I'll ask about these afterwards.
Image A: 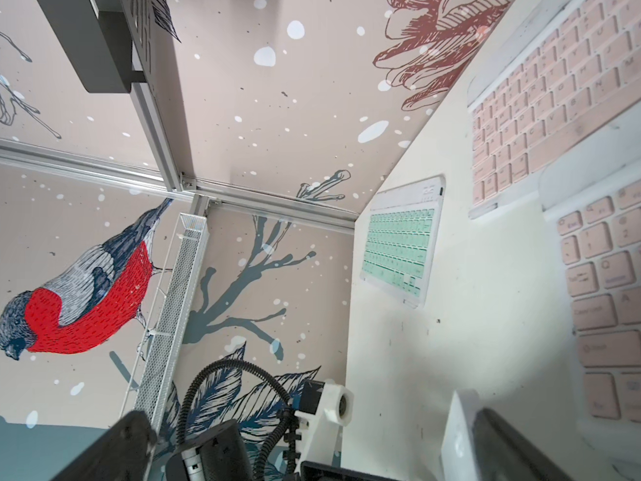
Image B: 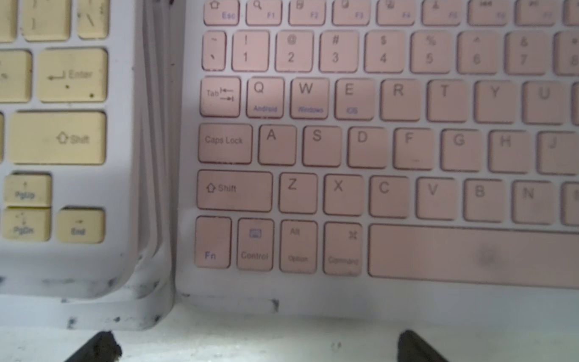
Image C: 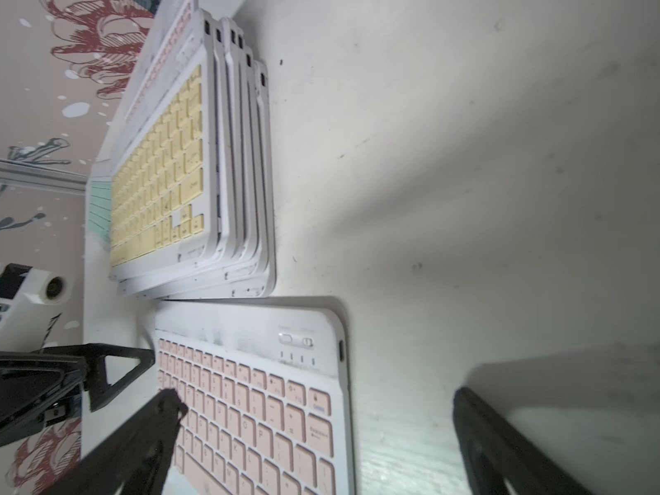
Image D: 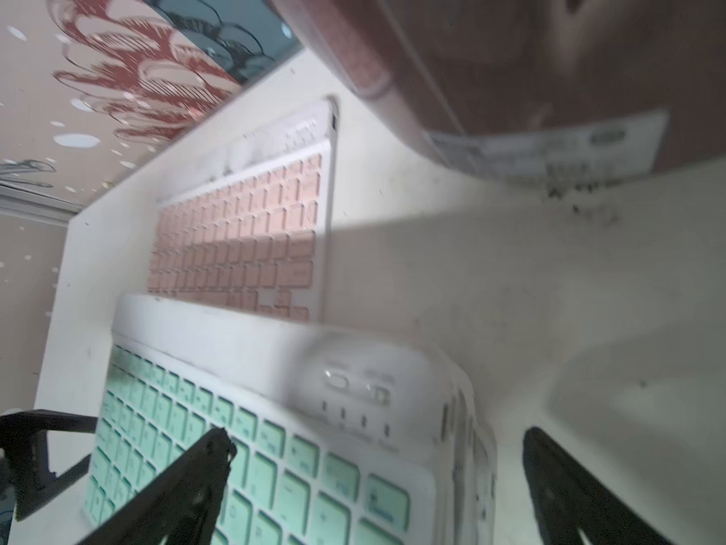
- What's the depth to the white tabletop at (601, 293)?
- roughly 10.1 centimeters
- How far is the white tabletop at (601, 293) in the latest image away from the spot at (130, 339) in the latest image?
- roughly 25.6 centimeters
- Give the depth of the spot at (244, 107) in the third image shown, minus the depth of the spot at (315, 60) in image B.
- 5.3 centimeters
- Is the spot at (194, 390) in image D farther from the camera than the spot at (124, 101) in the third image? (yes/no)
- no
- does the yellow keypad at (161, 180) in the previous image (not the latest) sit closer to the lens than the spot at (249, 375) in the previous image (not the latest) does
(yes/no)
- no
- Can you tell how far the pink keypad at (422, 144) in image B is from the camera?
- roughly 11.8 centimeters
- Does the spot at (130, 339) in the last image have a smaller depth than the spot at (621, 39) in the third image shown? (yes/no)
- no
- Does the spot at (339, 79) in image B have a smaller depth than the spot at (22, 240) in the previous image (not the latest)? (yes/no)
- yes
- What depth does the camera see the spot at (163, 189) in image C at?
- roughly 20.0 centimeters
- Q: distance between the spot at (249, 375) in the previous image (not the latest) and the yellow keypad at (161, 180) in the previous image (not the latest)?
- roughly 14.9 centimeters
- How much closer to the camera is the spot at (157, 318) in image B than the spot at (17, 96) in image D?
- 24.9 centimeters
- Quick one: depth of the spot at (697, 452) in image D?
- roughly 8.4 centimeters
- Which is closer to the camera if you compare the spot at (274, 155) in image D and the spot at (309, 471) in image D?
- the spot at (309, 471) in image D
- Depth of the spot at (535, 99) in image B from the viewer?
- roughly 12.1 centimeters
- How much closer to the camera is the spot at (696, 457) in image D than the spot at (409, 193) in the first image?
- 38.7 centimeters
